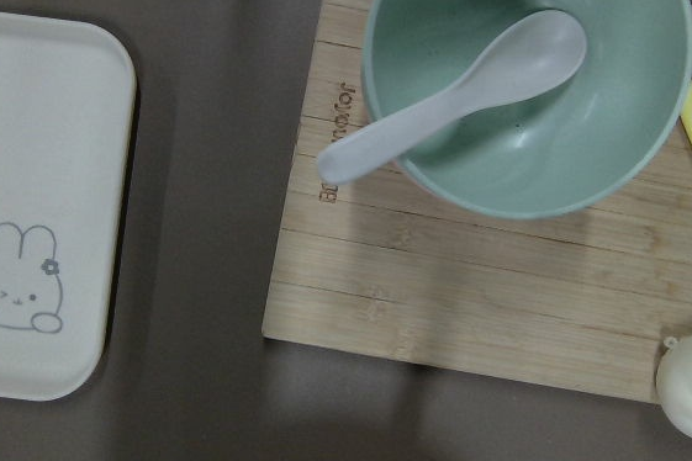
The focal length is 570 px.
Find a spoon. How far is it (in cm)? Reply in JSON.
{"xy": [526, 51], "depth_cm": 27.0}
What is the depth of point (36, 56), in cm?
33.9
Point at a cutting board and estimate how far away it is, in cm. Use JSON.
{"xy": [476, 284], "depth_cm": 33.3}
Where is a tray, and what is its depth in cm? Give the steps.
Position in the image: (45, 199)
Endpoints: (59, 20), (59, 397)
Size in the image = 397 − 20 = 377 px
True size ≈ 22.2 cm
Depth = focal length × true size ÷ size in the image = 570 × 22.2 ÷ 377 = 33.6 cm
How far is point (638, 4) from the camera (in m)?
0.247
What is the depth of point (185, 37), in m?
0.342
